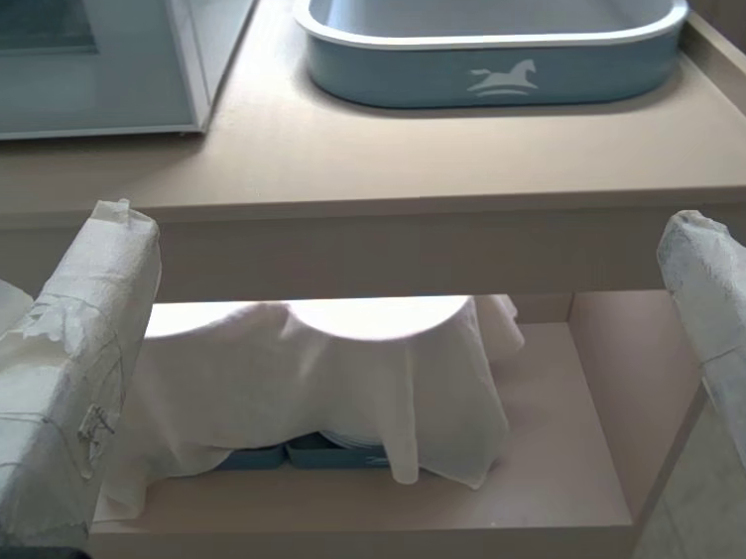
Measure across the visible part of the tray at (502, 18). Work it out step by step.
True size ≈ 32.4 cm
Edge pixels: (302, 26), (688, 12)
Apparent size = √((688 − 302)² + (26 − 12)²) = 386 px
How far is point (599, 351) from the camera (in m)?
0.87
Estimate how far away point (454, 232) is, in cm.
47.1
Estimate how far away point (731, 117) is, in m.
0.51
